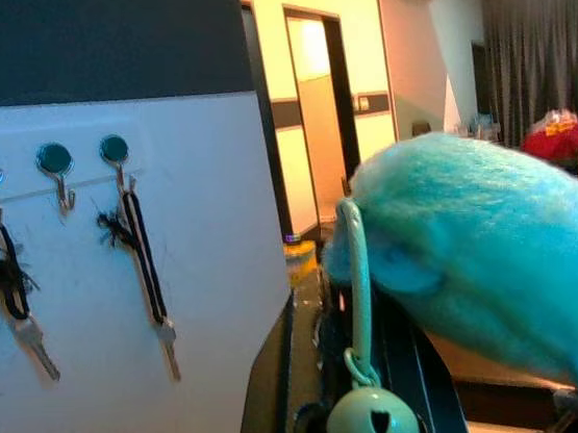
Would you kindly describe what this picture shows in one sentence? A dark gripper is next to a fuzzy turquoise object with a pale green bell attached, while keys hang from hooks on a white surface at the left and a room with a lit doorway is behind.
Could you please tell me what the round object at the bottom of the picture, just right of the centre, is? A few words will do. A pale green bell
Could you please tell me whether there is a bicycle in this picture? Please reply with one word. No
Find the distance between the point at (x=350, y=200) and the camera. approximately 9.1 centimetres
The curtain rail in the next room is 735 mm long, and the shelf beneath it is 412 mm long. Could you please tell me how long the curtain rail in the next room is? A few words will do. 735 mm
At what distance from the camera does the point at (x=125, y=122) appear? approximately 30.1 centimetres
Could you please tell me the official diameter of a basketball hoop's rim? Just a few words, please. 18 inches (about 46 cm)
